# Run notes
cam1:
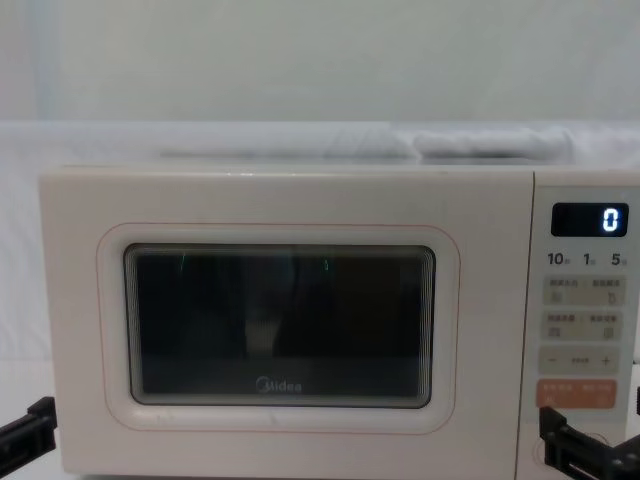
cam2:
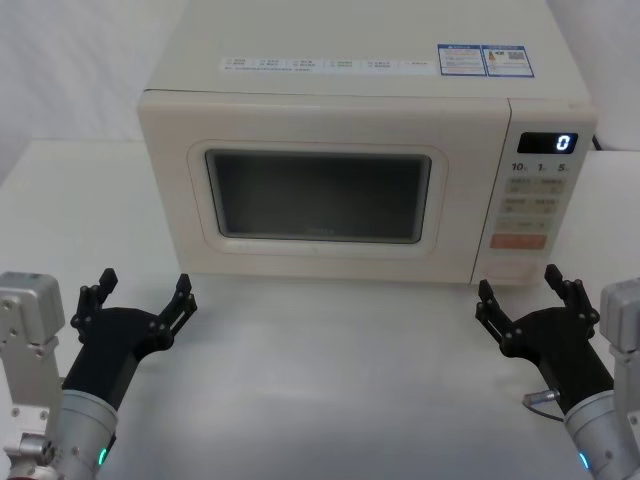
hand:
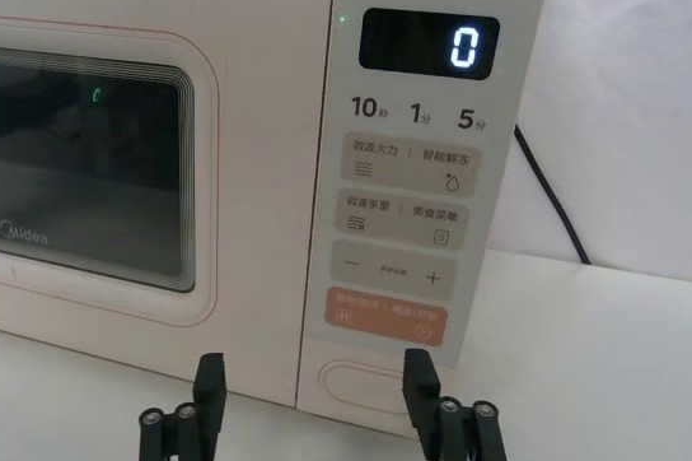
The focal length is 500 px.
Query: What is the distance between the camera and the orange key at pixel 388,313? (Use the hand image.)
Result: approximately 248 millimeters
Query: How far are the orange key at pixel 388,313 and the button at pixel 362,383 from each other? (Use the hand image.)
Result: approximately 47 millimeters
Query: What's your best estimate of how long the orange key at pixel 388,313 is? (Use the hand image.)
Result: approximately 59 millimeters
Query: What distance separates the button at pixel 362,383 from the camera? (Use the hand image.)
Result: approximately 267 millimeters
